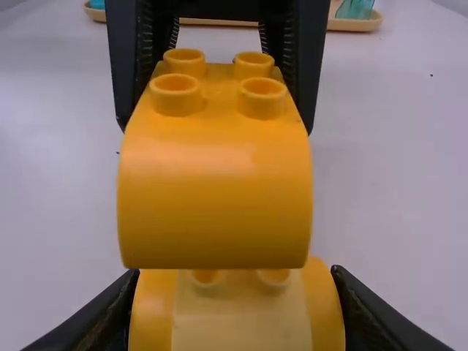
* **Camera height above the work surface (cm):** 10.8
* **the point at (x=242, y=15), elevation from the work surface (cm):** 7.5
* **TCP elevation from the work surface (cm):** 1.7
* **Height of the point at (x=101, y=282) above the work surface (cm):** 0.0
